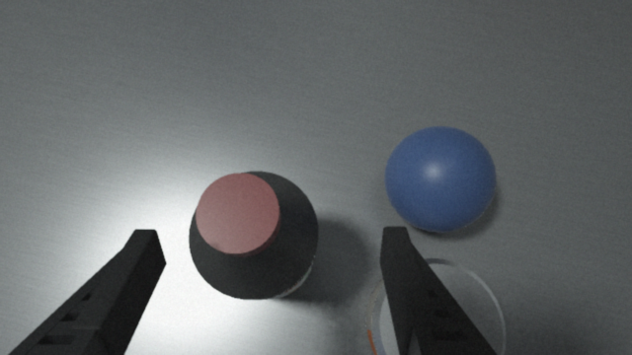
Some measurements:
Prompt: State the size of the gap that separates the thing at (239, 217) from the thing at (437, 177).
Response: 6 cm

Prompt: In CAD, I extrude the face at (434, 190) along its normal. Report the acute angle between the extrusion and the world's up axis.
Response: 37 degrees

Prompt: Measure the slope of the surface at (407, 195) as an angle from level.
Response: 63 degrees

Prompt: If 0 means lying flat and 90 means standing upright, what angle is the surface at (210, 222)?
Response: 0 degrees

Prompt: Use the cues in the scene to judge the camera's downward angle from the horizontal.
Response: 72 degrees

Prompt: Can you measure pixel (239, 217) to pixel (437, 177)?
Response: 13 cm

